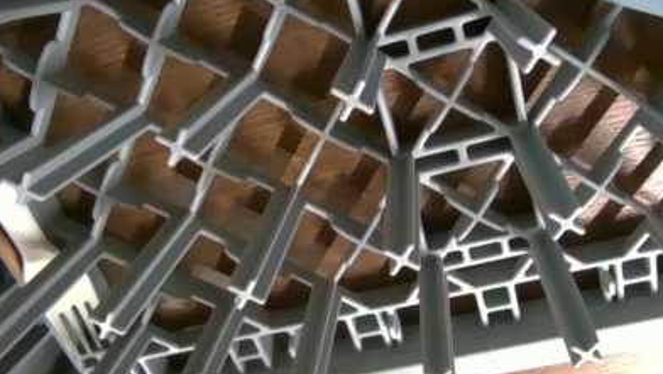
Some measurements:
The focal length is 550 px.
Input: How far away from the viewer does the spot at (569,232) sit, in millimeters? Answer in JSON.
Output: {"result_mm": 257}
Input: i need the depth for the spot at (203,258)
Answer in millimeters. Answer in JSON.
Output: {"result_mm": 293}
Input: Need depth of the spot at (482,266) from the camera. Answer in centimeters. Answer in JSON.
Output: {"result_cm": 26.0}
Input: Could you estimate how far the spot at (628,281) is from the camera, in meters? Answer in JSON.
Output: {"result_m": 0.245}
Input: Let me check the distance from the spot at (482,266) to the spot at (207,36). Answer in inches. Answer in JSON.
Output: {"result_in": 6.4}
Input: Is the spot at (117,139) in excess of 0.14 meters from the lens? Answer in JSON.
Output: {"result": true}
